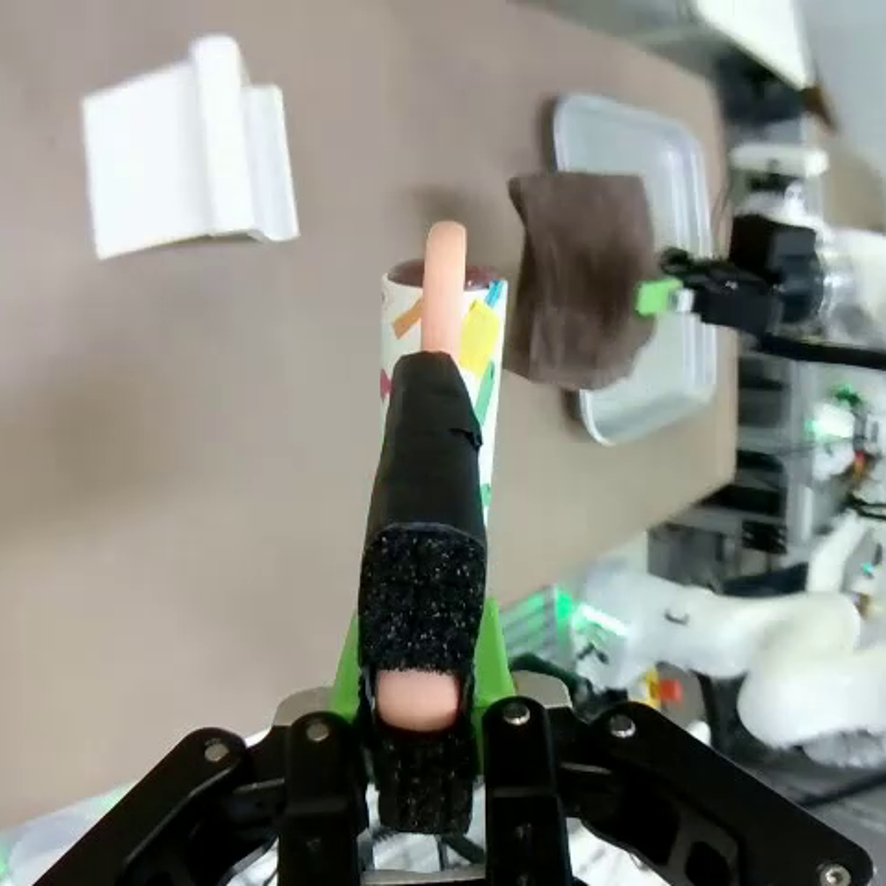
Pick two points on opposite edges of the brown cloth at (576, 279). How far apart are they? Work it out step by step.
Physical size ~ 8.3 cm
Edges: (520, 278), (640, 282)
Size in the image = sqrt((640 - 520)**2 + (282 - 278)**2) = 120 px
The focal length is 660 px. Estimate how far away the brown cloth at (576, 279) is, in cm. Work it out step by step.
Depth = focal length * physical size / size in the image = 660 * 8.3 / 120 = 45.7 cm
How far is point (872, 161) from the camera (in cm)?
260.6
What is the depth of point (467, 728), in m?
0.111
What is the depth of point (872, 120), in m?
2.518
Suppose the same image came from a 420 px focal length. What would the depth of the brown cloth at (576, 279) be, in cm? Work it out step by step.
Depth = focal length * physical size / size in the image = 420 * 8.3 / 120 = 29.1 cm
